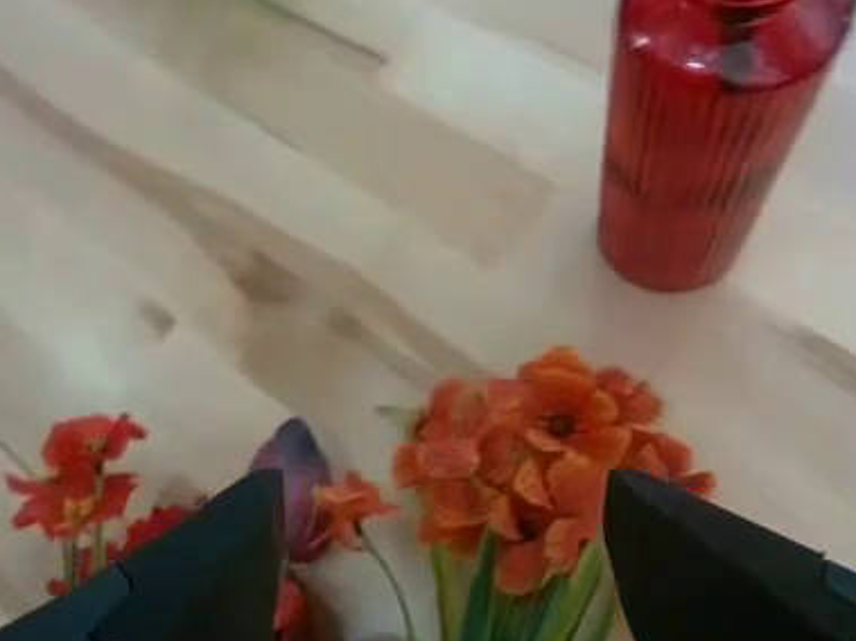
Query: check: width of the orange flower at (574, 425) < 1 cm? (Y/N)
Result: N
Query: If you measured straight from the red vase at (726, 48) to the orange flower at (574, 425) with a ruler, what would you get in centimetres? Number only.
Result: 10
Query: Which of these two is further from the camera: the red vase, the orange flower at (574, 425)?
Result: orange flower
